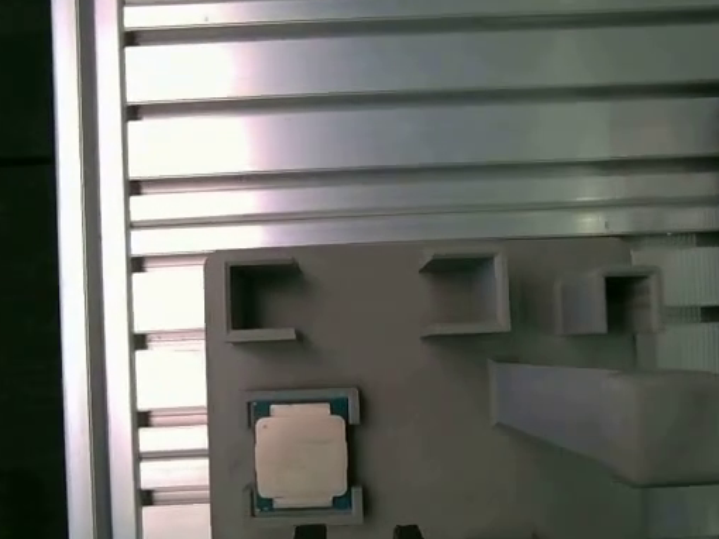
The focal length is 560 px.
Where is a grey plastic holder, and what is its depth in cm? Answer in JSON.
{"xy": [618, 298], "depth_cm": 26.7}
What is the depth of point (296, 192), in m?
0.29
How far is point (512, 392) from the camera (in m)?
0.25
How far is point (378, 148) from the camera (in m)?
0.29
